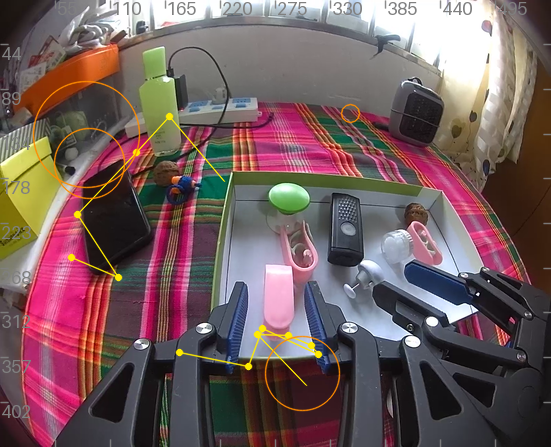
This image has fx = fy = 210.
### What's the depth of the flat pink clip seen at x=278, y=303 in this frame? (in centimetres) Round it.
approximately 12 centimeters

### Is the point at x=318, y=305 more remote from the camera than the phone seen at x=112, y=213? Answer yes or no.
no

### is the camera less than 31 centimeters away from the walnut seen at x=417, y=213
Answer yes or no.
yes

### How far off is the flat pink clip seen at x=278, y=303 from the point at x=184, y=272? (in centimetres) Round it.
approximately 8 centimeters

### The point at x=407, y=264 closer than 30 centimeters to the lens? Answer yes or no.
yes

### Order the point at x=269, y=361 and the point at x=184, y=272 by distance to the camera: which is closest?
the point at x=269, y=361

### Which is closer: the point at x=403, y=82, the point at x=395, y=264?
the point at x=395, y=264

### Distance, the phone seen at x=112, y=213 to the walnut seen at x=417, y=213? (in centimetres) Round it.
approximately 32 centimeters

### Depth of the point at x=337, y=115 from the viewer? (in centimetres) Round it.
approximately 40 centimeters

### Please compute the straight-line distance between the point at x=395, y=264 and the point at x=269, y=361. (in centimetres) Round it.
approximately 14 centimeters

